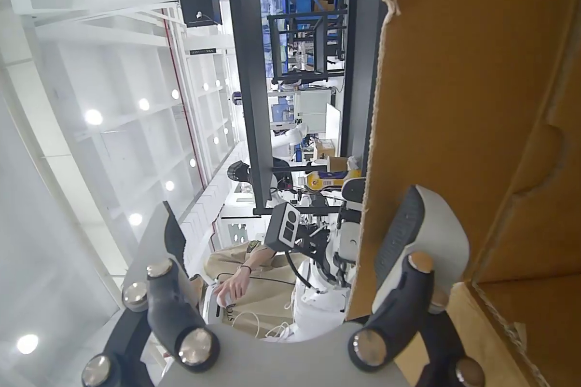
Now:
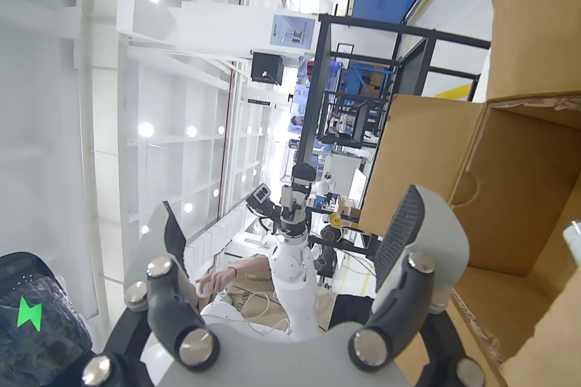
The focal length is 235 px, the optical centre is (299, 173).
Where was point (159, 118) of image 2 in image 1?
[104, 99]
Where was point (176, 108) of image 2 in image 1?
[117, 83]
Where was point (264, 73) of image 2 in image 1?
[198, 14]
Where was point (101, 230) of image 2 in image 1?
[88, 234]
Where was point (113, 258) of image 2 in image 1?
[111, 256]
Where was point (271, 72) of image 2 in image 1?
[206, 10]
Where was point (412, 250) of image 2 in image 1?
on the gripper
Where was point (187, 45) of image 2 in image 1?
[101, 3]
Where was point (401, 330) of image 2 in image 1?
on the gripper
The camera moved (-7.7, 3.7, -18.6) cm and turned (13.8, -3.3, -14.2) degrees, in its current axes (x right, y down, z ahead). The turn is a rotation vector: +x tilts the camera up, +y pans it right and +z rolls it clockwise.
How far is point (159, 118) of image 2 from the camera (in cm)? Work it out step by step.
Same point in image 1: (104, 99)
Lens distortion: too large to triangulate
Depth ≈ 383.6 cm
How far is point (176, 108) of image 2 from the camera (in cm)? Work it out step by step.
Same point in image 1: (117, 83)
Lens distortion: too large to triangulate
Depth ≈ 412.9 cm
